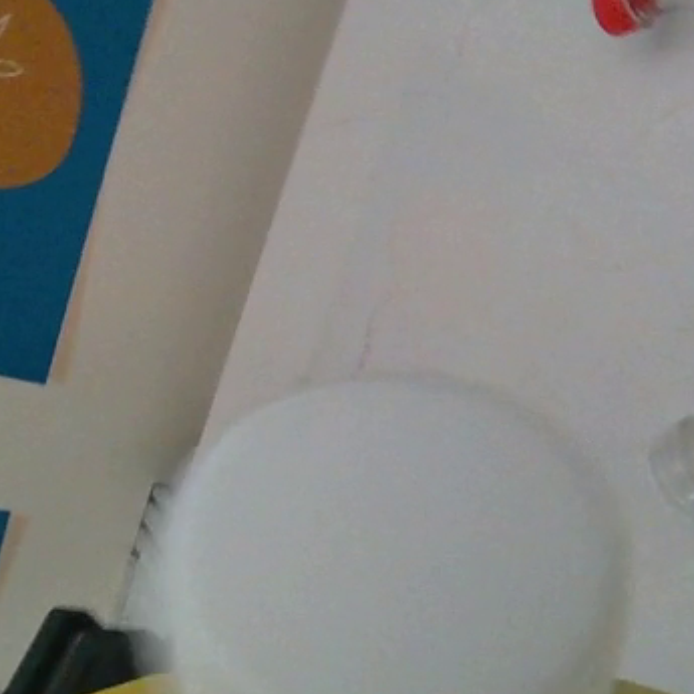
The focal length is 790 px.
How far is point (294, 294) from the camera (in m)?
0.624
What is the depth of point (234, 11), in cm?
66.3
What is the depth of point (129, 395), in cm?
73.1
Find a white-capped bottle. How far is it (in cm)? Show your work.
Pixel: (389, 592)
Edges: (171, 645), (618, 645)
Apparent span = 618 - 171 = 447 px
Real span ≈ 3.9 cm
Depth = focal length × real span / apparent span = 790 × 3.9 / 447 = 6.9 cm
